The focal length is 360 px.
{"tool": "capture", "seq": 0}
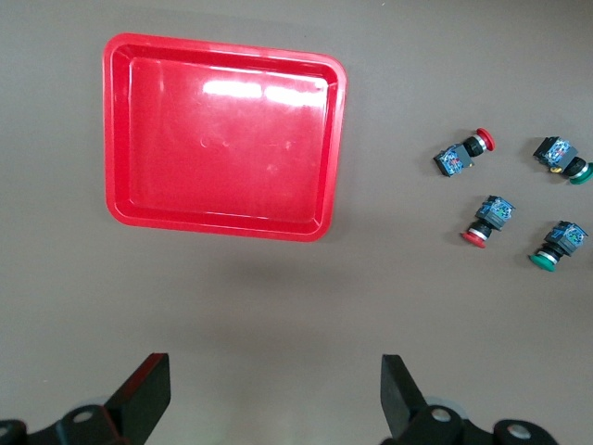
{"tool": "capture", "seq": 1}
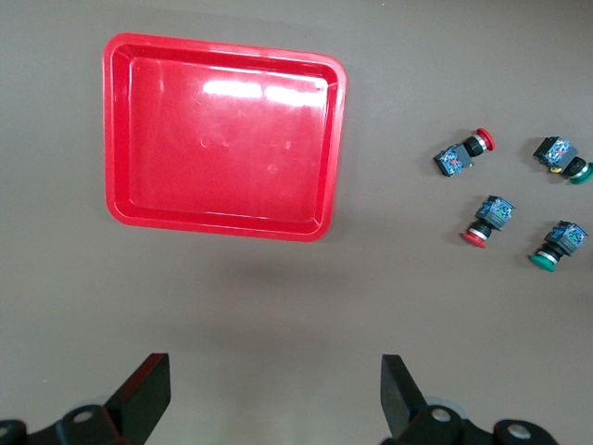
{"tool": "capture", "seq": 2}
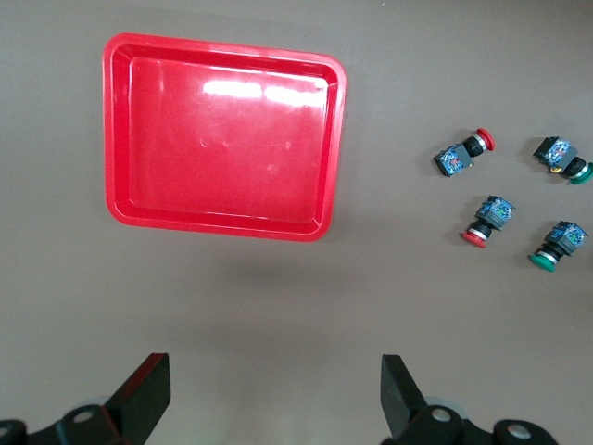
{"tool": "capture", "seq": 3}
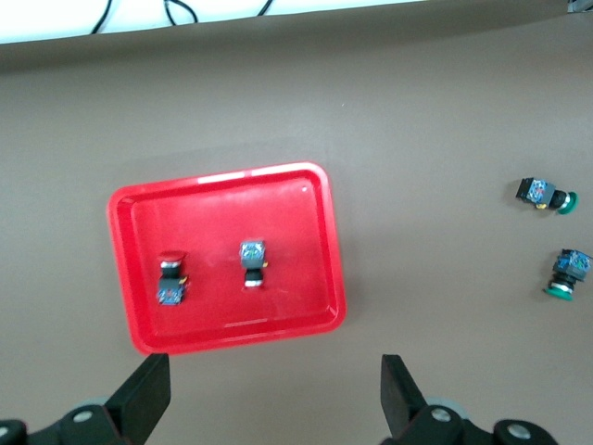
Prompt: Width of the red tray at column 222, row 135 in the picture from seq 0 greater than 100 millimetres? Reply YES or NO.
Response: YES

